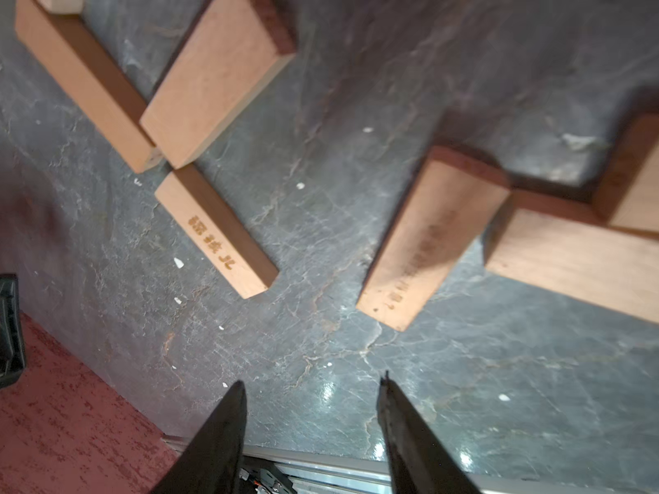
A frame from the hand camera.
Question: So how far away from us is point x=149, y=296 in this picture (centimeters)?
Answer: 24.8

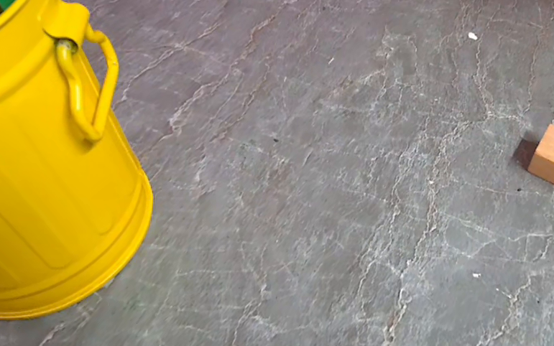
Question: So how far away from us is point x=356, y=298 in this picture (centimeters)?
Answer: 21.5

